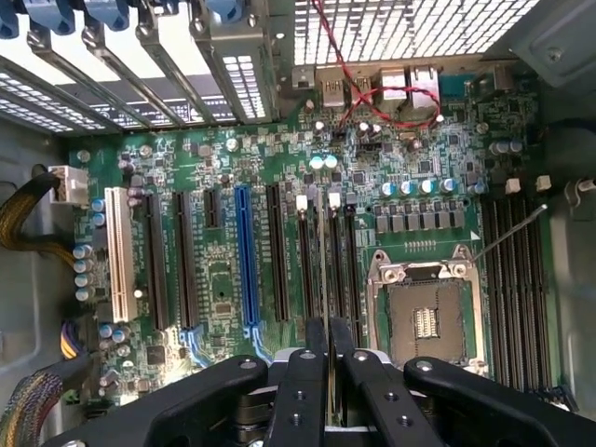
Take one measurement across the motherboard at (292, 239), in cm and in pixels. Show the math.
True size ≈ 30.9 cm
Edge pixels: (85, 248), (543, 230)
Apparent size = √((543 − 85)² + (248 − 230)²) = 458 px
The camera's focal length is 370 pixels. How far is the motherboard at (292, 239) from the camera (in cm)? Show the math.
Depth = focal length × true size / apparent size = 370 × 30.9 / 458 = 25.0 cm
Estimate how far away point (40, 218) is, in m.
0.226
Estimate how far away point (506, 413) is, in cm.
8.1
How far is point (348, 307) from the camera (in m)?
0.243
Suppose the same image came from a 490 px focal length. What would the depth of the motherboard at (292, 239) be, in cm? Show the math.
Depth = focal length × true size / apparent size = 490 × 30.9 / 458 = 33.1 cm
